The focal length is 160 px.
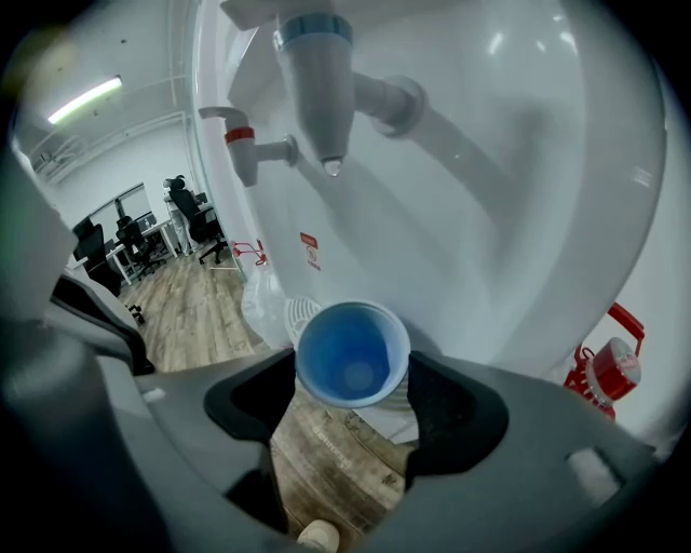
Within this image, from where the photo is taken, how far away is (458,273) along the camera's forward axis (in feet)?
0.231

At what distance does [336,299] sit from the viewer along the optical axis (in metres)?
0.185

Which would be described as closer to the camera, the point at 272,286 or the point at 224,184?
the point at 272,286

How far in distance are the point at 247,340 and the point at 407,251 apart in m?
0.909

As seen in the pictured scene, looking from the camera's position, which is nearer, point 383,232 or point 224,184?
point 383,232

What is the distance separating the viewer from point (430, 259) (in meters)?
0.080

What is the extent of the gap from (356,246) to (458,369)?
97mm

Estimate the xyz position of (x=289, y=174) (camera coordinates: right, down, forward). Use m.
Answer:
(-0.055, -0.095, 0.139)

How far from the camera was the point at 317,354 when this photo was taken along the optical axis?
10.4 centimetres

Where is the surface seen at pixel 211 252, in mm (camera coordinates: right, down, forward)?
(-1718, -260, 1709)

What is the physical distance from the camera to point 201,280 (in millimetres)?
1336

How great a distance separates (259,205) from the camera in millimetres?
185

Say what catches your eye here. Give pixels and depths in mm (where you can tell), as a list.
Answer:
- white water dispenser [519, 162]
- red tap [247, 144]: 94 mm
- slotted drip tray [294, 317]: 231 mm
- blue cup [353, 353]: 112 mm

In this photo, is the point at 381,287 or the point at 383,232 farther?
the point at 381,287

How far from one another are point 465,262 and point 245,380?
104 mm

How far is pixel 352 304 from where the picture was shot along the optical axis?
109 millimetres

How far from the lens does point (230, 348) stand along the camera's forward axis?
27.35 inches

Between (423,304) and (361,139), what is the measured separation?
103mm
